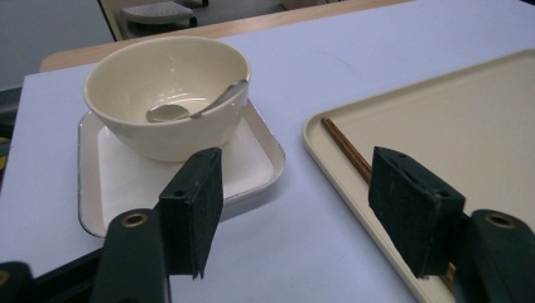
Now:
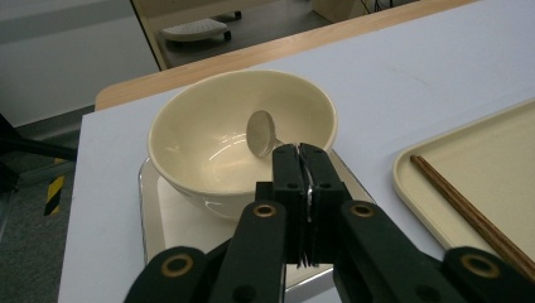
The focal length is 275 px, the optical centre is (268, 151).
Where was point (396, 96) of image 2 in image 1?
[321, 73]
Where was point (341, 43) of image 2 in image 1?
[283, 27]
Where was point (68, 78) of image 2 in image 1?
[13, 51]
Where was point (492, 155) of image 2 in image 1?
[385, 121]
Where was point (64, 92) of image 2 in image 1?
[8, 66]
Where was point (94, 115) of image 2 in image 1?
[37, 76]
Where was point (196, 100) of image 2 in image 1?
[134, 58]
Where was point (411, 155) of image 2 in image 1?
[322, 118]
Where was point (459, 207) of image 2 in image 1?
[350, 156]
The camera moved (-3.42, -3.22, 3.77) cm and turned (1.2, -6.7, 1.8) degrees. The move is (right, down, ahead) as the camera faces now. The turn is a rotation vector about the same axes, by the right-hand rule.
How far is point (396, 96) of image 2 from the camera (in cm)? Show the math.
Match in image 1: (321, 73)
Lens distortion: small
Corrected for the turn = (321, 73) rotated by (-1.2, 6.7, -1.8) degrees = (352, 75)
Shift in x = 352 − 396 = -44 px
Pixels from centre = 352 − 268 = 84 px
Depth = (focal length × move right − pixels from centre × move ahead) / shift = (275 × (-3.42) − 84 × 3.77) / (-44) = (-940.5 − 316.68) / (-44) = -1257.18 / (-44) = 28.6 cm
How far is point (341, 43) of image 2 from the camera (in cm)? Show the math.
Match in image 1: (283, 27)
Lens distortion: small
Corrected for the turn = (283, 27) rotated by (-1.2, 6.7, -1.8) degrees = (311, 31)
Shift in x = 311 − 341 = -30 px
Pixels from centre = 311 − 268 = 43 px
Depth = (focal length × move right − pixels from centre × move ahead) / shift = (275 × (-3.42) − 43 × 3.77) / (-30) = (-940.5 − 162.11) / (-30) = -1102.61 / (-30) = 36.8 cm
